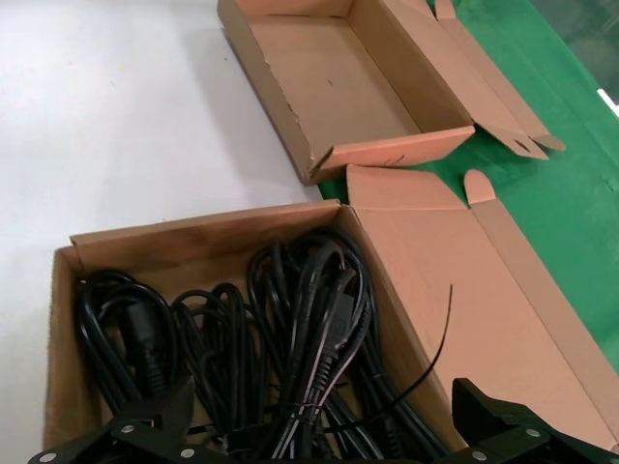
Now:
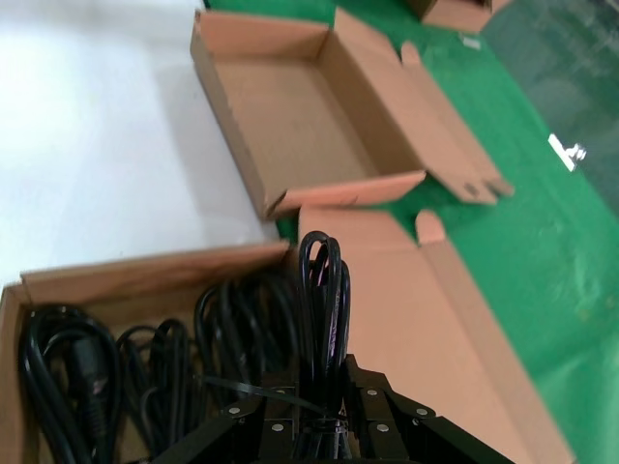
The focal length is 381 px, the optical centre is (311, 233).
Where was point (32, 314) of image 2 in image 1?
[82, 281]
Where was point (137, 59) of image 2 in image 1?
[164, 23]
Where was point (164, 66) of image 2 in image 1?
[192, 29]
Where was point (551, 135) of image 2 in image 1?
[600, 90]
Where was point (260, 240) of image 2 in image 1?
[306, 200]
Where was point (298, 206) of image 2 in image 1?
[344, 164]
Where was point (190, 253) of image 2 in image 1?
[239, 213]
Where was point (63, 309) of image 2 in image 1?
[113, 275]
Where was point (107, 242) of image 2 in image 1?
[150, 208]
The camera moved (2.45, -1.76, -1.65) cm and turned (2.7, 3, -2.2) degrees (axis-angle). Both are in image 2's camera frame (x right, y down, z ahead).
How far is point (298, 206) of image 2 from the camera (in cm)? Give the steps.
Match in image 1: (344, 164)
Lens distortion: small
With the camera's turn undone = (344, 164) rotated by (-2.7, -3, 2.2) degrees = (326, 184)
Parallax in x = 326 − 298 = 28 px
Pixels from centre = 326 − 311 = 15 px
Depth = (focal length × move right − pixels from centre × move ahead) / parallax = (381 × 2.45 − 15 × (-1.65)) / 28 = (933.45 − (-24.75)) / 28 = 958.2 / 28 = 34.2 cm
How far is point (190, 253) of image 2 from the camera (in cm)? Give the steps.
Match in image 1: (239, 213)
Lens distortion: small
With the camera's turn undone = (239, 213) rotated by (-2.7, -3, 2.2) degrees = (219, 228)
Parallax in x = 219 − 190 = 29 px
Pixels from centre = 219 − 311 = -92 px
Depth = (focal length × move right − pixels from centre × move ahead) / parallax = (381 × 2.45 − (-92) × (-1.65)) / 29 = (933.45 − 151.8) / 29 = 781.65 / 29 = 27.0 cm
